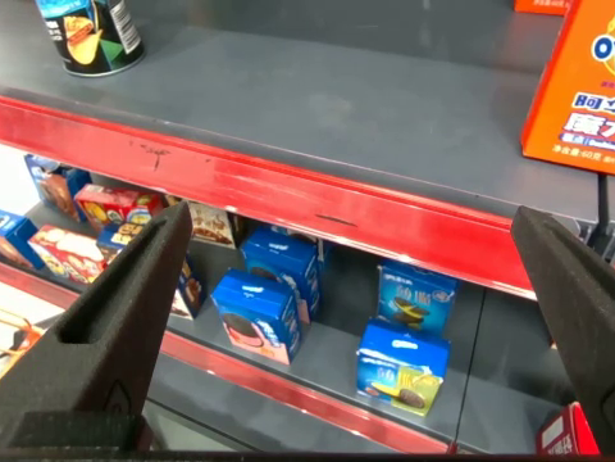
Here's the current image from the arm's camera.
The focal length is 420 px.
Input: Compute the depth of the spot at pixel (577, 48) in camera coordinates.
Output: ~0.192m.
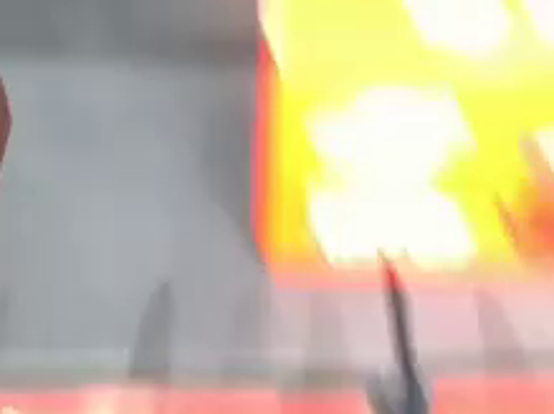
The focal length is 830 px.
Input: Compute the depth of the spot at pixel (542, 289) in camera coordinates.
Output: ~0.290m.
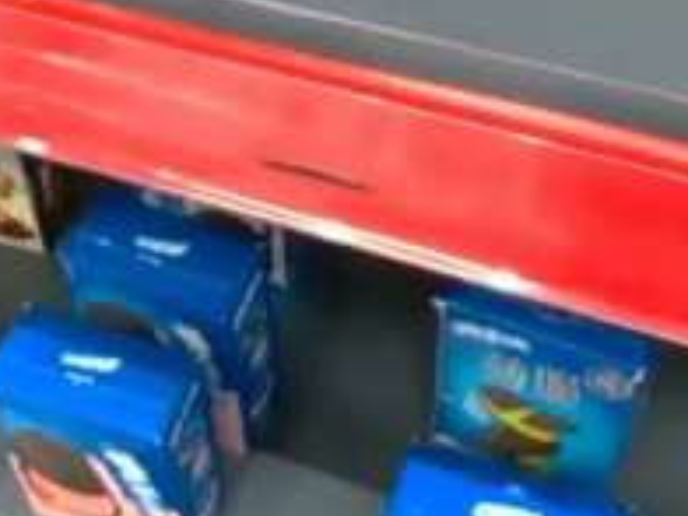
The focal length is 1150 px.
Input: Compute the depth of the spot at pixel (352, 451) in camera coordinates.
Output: ~0.647m.
